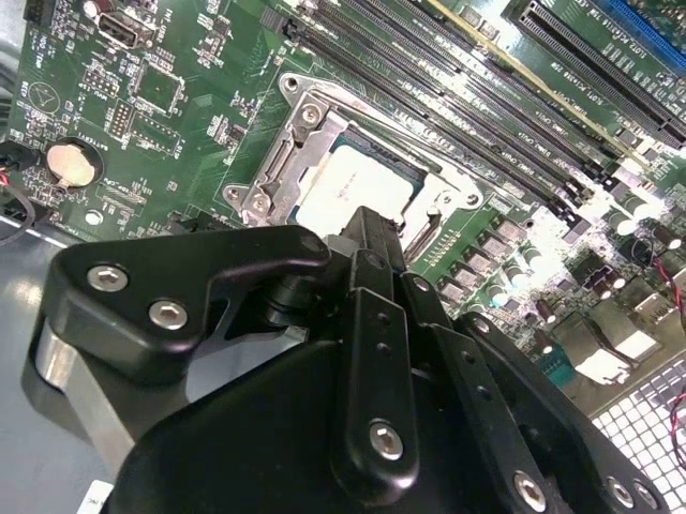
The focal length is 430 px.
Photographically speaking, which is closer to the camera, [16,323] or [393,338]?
[393,338]

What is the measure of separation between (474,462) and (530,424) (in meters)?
0.035

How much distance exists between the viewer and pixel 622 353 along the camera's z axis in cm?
20.9

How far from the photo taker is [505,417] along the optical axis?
80 millimetres

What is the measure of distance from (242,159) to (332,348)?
0.126m

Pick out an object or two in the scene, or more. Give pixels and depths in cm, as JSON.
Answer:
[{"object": "cpu", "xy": [359, 185], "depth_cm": 18.4}]

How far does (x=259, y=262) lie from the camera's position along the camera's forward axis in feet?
0.311

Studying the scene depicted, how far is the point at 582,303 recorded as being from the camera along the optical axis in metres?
0.227

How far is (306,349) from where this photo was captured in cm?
8.3

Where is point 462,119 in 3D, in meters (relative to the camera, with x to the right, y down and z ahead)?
(0.050, -0.056, 0.175)

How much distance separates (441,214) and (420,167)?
2.5 cm

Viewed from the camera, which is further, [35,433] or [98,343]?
[35,433]

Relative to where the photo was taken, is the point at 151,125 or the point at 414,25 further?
the point at 151,125

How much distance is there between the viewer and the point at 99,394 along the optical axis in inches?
2.56

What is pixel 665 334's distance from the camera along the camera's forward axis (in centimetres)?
20.6

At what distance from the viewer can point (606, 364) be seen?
21.0 cm

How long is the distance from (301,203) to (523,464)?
0.141 metres

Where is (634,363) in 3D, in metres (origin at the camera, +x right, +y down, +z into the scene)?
(0.147, 0.055, 0.211)
